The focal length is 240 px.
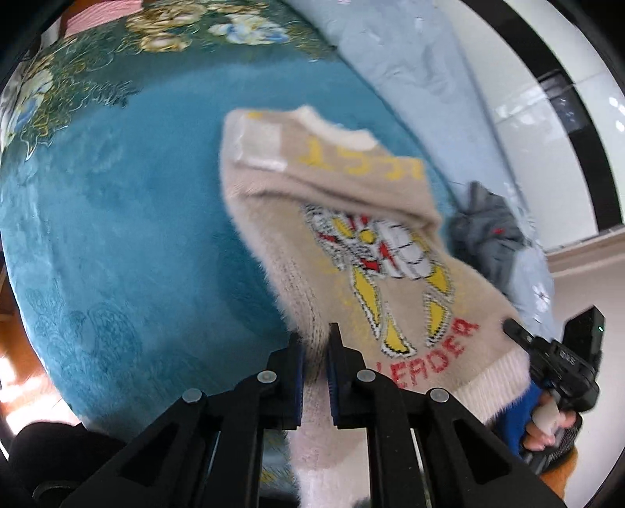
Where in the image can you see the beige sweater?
[352,235]

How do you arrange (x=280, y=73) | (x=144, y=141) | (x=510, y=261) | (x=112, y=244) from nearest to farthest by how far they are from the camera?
1. (x=112, y=244)
2. (x=144, y=141)
3. (x=280, y=73)
4. (x=510, y=261)

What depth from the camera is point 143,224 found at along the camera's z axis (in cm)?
19.0

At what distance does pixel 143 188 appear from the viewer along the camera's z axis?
0.637ft

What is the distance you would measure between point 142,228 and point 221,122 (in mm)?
168

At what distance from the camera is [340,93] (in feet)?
1.253

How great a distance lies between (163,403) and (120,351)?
62 mm

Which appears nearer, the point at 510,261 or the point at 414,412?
the point at 414,412

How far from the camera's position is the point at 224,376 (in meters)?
0.199

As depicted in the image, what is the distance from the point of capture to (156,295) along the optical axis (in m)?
0.187

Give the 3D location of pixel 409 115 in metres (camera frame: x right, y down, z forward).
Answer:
(0.226, -0.351, 0.440)

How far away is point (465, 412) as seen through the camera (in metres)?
0.056

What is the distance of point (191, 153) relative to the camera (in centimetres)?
22.6

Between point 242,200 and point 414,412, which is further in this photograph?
point 242,200

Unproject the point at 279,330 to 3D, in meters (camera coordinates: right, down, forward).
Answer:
(-0.033, 0.064, 0.234)

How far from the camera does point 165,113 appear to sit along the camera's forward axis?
0.709 feet

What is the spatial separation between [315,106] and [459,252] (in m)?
0.382

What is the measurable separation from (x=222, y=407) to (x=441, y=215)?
49.1cm
